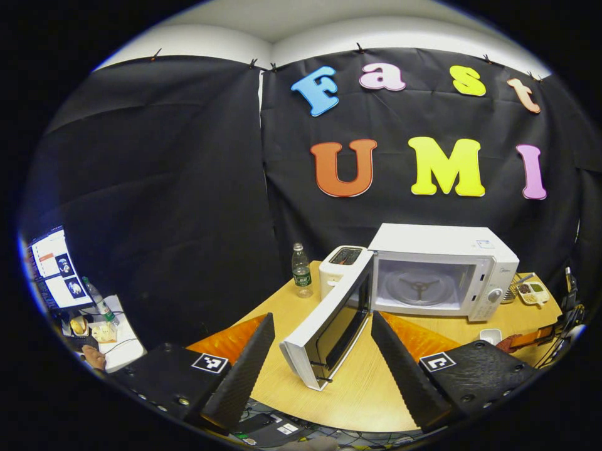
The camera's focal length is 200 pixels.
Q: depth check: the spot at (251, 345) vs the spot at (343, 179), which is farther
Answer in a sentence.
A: Of the two, the spot at (251, 345) and the spot at (343, 179), the farther is the spot at (343, 179).
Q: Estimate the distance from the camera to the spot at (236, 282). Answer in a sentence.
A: The range from the camera to the spot at (236, 282) is 92.4 cm.
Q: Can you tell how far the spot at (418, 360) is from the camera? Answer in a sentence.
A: Measured from the camera, the spot at (418, 360) is 6.4 cm away.
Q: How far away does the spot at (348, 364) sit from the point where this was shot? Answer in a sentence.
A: Seen from the camera, the spot at (348, 364) lies at a depth of 35.2 cm.
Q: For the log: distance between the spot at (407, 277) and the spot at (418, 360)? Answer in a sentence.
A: The Euclidean distance from the spot at (407, 277) to the spot at (418, 360) measures 61.4 cm.
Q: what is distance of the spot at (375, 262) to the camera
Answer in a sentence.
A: From the lens, the spot at (375, 262) is about 45.9 cm away.
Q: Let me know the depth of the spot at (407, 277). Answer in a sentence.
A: From the lens, the spot at (407, 277) is about 58.5 cm away.
